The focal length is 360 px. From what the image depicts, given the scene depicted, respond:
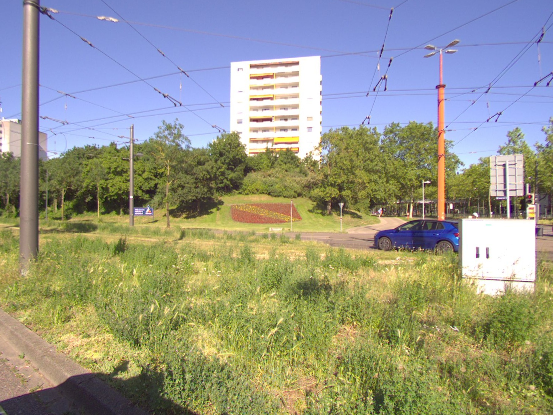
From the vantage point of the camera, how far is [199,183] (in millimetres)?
45420

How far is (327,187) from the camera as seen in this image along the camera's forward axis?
156ft

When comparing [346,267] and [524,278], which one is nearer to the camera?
[524,278]

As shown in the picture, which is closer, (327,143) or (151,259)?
(151,259)

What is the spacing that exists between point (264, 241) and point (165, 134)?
42.4ft

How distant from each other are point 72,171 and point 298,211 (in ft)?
93.3

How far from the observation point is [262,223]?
4240 cm

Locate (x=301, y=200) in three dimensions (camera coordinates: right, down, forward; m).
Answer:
(3.69, -1.11, 53.64)

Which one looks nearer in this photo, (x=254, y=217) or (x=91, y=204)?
(x=254, y=217)

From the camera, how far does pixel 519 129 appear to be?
186 feet

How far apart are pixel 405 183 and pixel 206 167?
47.9 m

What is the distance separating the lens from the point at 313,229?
39554mm

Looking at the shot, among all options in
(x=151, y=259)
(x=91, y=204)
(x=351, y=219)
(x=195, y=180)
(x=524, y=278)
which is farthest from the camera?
(x=91, y=204)

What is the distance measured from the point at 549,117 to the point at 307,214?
32.8 metres

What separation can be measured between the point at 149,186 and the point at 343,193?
95.9 feet

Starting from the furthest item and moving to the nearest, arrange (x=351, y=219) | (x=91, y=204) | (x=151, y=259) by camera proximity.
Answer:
(x=91, y=204) > (x=351, y=219) > (x=151, y=259)

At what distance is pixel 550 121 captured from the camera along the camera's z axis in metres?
47.7

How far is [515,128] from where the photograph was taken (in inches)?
2246

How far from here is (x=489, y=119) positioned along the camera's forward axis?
50.5 feet

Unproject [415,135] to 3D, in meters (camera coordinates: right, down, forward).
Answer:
(26.66, -13.45, 70.82)

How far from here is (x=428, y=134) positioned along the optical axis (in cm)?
7140

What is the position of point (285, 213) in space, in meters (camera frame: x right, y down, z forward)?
(1.16, 0.73, 47.61)

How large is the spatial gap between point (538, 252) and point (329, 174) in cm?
3831
